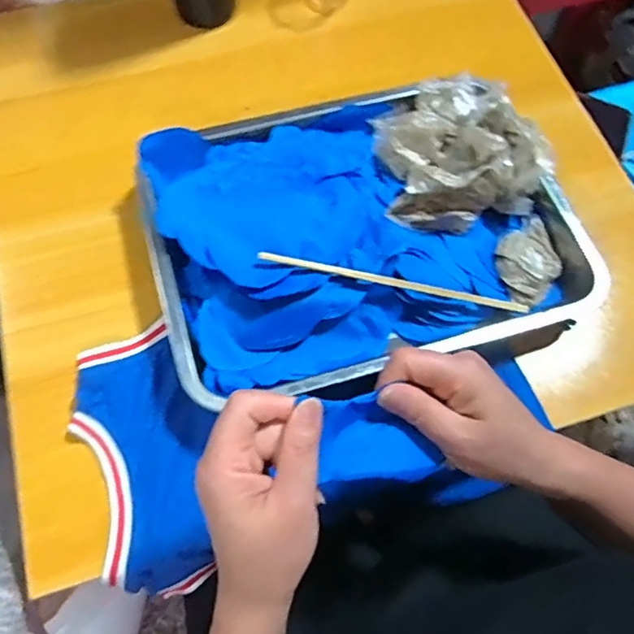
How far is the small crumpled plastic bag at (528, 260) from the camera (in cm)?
48.3
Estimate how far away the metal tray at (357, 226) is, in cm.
47.6
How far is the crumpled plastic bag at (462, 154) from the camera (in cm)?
49.1
